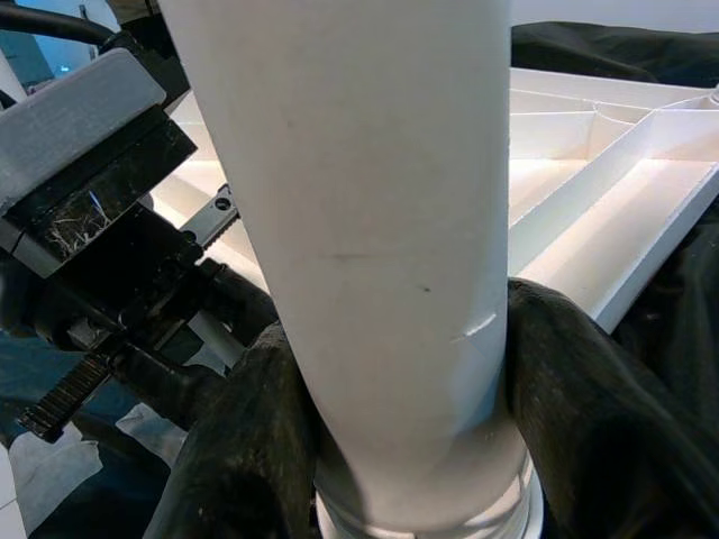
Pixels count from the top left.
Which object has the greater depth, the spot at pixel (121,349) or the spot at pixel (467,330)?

the spot at pixel (121,349)

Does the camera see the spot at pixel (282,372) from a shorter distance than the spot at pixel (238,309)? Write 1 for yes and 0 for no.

1

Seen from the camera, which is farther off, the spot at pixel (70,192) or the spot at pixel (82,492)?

the spot at pixel (82,492)

